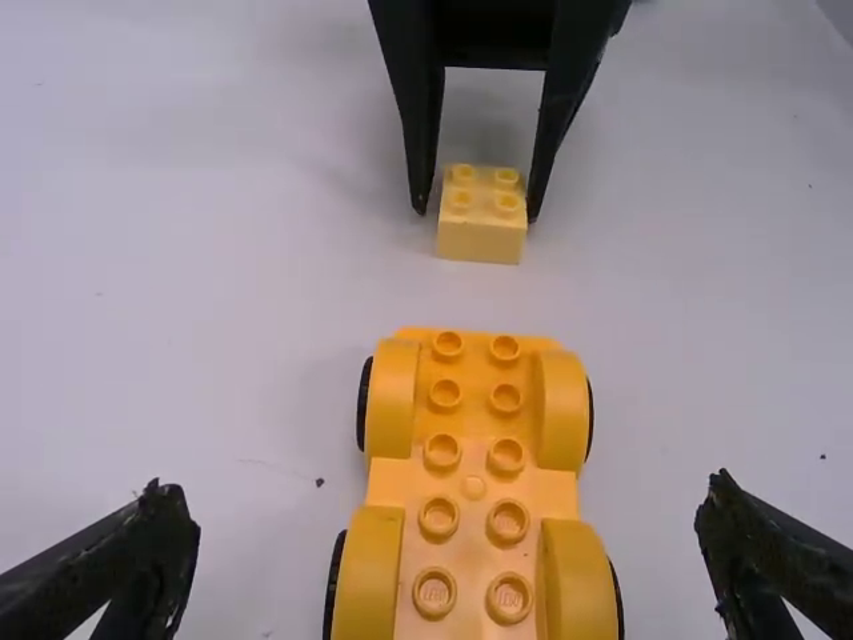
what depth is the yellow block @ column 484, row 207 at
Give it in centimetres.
19.5 cm
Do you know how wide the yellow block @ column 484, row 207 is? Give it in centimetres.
3.2 cm
